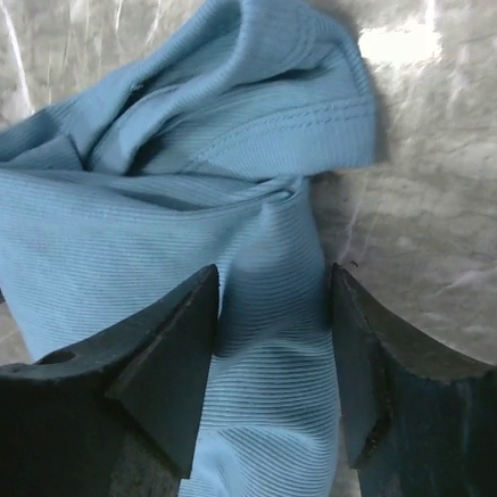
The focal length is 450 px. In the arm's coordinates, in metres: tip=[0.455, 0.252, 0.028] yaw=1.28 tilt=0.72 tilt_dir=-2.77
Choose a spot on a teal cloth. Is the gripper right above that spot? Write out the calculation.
Teal cloth: at (172, 170)
Spot straight below the gripper: (272, 277)
Gap right in the image ≈ -0.041 m
Gap up in the image ≈ 0.032 m
Image right, in the arm's axes = (cos(yaw), sin(yaw)) = (cos(1.28), sin(1.28)) = (0.287, 0.958)
Image up, in the arm's axes = (-sin(yaw), cos(yaw)) = (-0.958, 0.287)
Move = gap right × image right + gap up × image up = -0.041 × (0.287, 0.958) + 0.032 × (-0.958, 0.287) = (-0.042, -0.030) m
Target = tip + move = (0.455, 0.252) + (-0.042, -0.030) = (0.413, 0.222) m
Length of the move = √((-0.042)² + (-0.030)²) = 0.052 m
Lined up (within 0.02 m)? 0.052 ≥ 0.02, so no
